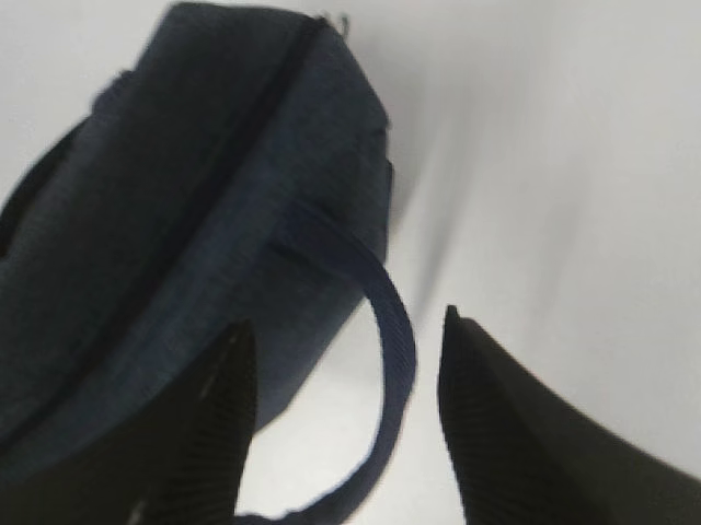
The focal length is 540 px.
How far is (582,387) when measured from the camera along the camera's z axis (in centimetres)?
32.2

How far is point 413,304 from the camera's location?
33.7 cm

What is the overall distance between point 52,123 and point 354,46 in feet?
0.710

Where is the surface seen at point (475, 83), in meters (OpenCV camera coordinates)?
(0.078, -0.101, 0.341)

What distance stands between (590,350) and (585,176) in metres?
0.105

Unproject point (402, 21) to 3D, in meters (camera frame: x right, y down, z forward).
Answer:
(0.032, -0.144, 0.350)

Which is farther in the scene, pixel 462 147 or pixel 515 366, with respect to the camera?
pixel 462 147

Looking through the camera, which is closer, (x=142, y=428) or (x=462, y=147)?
(x=142, y=428)

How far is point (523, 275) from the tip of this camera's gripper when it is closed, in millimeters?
234

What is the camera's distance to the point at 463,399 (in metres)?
0.102

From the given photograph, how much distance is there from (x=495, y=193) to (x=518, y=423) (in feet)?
0.887

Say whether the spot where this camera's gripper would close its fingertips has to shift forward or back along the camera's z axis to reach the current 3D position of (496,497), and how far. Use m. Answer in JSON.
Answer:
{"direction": "back", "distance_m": 0.036}

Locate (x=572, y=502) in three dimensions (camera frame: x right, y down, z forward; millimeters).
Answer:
(24, 29, 60)

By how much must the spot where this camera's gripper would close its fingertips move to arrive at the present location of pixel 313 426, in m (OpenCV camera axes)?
(-0.024, 0.091, 0.219)

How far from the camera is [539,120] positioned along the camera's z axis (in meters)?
0.334

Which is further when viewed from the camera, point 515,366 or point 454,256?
point 454,256

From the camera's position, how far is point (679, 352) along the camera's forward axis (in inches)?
12.44

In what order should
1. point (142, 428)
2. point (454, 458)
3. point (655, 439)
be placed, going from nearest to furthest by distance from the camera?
point (142, 428), point (454, 458), point (655, 439)

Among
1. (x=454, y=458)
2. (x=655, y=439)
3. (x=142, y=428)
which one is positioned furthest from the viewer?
(x=655, y=439)

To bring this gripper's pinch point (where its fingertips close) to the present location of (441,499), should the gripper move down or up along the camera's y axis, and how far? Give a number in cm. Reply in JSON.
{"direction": "down", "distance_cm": 13.0}

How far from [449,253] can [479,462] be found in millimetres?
247

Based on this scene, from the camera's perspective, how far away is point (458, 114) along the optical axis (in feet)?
1.119

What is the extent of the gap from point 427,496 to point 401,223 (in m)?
0.167

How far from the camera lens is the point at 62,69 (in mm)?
379

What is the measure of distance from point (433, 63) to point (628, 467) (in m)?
0.313

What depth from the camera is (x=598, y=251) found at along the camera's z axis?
32.5cm

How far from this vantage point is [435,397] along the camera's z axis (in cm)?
33.2
